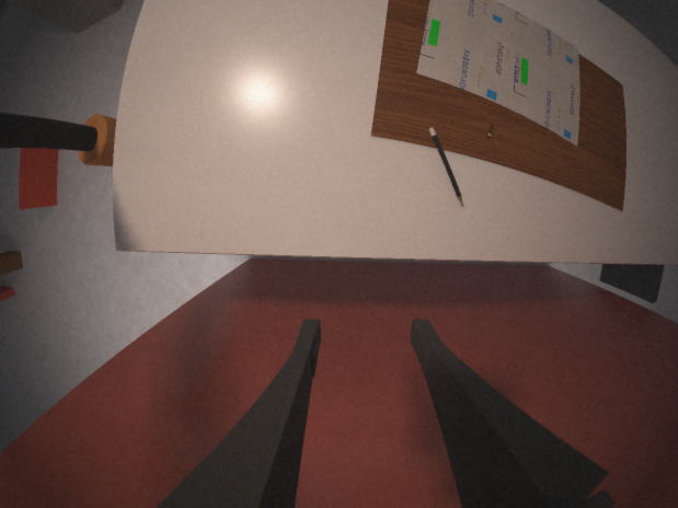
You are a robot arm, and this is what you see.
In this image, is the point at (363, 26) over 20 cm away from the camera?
yep
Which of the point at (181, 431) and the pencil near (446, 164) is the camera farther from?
the pencil near (446, 164)
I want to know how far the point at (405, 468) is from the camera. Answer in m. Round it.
about 0.22 m
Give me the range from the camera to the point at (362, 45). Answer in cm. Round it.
about 31 cm
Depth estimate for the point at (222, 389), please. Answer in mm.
about 341 mm
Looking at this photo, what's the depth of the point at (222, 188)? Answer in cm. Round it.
about 35 cm
